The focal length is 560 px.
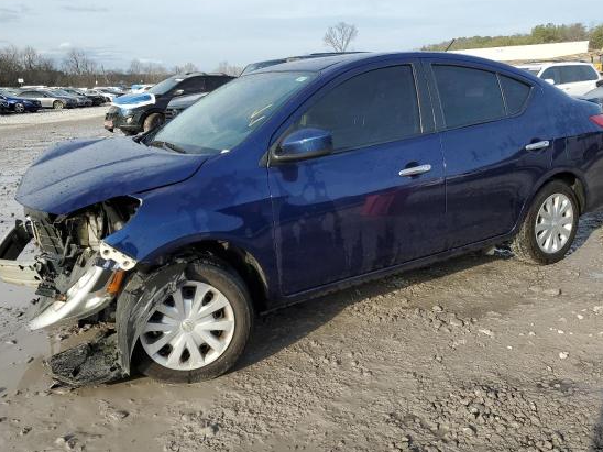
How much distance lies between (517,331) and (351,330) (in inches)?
41.8

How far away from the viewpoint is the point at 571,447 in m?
2.51

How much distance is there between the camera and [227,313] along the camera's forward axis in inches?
125

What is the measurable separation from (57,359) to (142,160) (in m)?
1.24

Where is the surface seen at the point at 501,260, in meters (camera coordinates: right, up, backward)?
(1.74, -0.30, -4.87)

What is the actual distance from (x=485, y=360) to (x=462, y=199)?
116cm

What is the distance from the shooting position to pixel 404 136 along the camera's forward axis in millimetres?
3699

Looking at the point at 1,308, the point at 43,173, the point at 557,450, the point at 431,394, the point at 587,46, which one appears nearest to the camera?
the point at 557,450

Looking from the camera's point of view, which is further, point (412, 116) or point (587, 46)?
point (587, 46)

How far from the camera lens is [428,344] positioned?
11.4 feet

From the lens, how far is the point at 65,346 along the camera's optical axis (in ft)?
12.0

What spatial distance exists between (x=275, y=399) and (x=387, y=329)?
1.02m

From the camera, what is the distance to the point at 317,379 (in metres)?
3.17

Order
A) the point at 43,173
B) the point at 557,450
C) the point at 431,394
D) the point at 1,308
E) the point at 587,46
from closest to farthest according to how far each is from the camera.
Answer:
the point at 557,450 → the point at 431,394 → the point at 43,173 → the point at 1,308 → the point at 587,46

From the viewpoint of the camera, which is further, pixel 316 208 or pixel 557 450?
pixel 316 208

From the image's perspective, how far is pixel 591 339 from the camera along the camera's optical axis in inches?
136

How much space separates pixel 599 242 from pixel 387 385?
10.5 ft

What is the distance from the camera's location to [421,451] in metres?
2.54

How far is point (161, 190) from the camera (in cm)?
303

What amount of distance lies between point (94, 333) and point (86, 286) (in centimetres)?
90

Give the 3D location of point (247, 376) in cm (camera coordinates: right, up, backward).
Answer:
(-31, -87, -325)

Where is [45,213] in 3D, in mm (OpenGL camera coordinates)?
(-1412, 67, -3099)
